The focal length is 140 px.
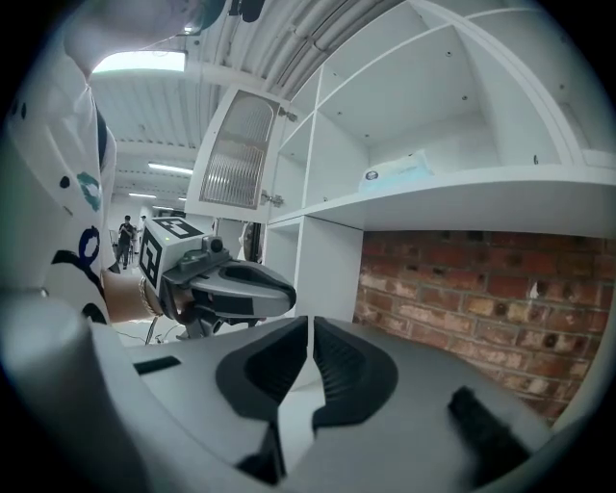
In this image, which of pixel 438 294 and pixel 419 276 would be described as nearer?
pixel 438 294

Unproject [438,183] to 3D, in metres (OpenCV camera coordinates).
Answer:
(0.129, -0.063, 0.112)

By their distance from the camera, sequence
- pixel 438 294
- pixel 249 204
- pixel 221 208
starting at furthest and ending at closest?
pixel 249 204, pixel 221 208, pixel 438 294

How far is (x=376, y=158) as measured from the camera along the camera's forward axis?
438 mm

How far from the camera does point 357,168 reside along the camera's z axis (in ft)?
1.40

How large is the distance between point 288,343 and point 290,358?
13mm

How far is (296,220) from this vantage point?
0.35 meters

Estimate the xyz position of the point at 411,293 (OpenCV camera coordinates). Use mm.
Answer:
(300, 141, 374)

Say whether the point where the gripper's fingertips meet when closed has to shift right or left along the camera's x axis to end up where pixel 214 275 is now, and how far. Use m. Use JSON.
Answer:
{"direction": "left", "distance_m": 0.097}

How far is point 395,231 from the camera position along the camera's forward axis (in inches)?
17.04

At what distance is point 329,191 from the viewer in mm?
362

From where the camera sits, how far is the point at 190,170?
244.7cm

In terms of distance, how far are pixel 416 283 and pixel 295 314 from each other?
34.9 cm

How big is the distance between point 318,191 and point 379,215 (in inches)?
6.29

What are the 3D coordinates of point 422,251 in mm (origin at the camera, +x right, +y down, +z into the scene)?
(319, 17, 359)

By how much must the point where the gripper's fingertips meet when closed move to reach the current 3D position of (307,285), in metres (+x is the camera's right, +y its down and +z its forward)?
(-0.001, 0.041, 0.234)

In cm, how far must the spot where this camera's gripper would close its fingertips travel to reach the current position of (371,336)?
5.4

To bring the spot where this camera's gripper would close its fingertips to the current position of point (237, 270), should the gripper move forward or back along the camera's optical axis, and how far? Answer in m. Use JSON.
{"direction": "forward", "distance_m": 0.065}

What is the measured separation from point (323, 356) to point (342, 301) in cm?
34.8

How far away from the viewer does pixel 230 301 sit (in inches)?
4.76

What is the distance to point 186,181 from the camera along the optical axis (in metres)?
3.57

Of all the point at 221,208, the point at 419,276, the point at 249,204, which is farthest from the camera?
the point at 249,204

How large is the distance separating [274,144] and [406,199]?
61.3 cm

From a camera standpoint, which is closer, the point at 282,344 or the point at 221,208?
the point at 282,344

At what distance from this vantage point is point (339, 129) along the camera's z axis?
1.233 feet

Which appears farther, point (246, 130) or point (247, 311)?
point (246, 130)

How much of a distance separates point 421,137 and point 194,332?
0.66m
